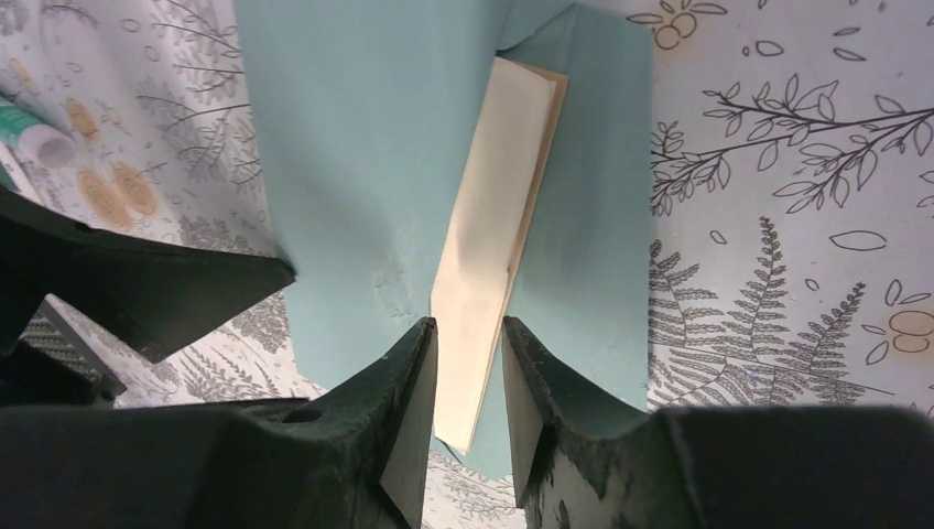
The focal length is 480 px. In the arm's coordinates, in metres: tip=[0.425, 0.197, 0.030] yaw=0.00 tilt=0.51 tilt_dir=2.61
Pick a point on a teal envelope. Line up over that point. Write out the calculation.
Teal envelope: at (368, 71)
Where the gripper would land: (498, 286)
Error right in the picture ≈ -0.046 m
Error up in the picture ≈ 0.067 m
Picture right, in the arm's axes = (cos(yaw), sin(yaw)) = (cos(0.00), sin(0.00)) = (1.000, 0.000)
Picture up, in the arm's axes = (-sin(yaw), cos(yaw)) = (0.000, 1.000)
Move = error right * picture right + error up * picture up = -0.046 * (1.000, 0.000) + 0.067 * (0.000, 1.000) = (-0.046, 0.067) m
New position = tip + move = (0.425, 0.197) + (-0.046, 0.067) = (0.379, 0.264) m
Length of the move = sqrt((-0.046)^2 + 0.067^2) = 0.081 m
Lined up to begin with (within 0.02 m)? 0.081 >= 0.02, so no
